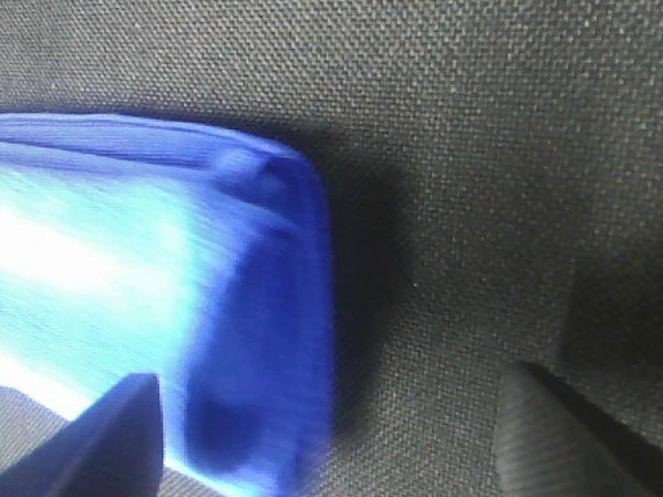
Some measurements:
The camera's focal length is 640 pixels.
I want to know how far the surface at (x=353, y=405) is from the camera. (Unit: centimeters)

16 centimeters

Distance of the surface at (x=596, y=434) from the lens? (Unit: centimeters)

9 centimeters

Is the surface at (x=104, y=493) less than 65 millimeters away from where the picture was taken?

no

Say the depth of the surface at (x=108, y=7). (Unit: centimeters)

16 centimeters

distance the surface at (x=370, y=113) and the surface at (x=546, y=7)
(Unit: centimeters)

4 centimeters

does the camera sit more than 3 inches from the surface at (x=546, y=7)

yes

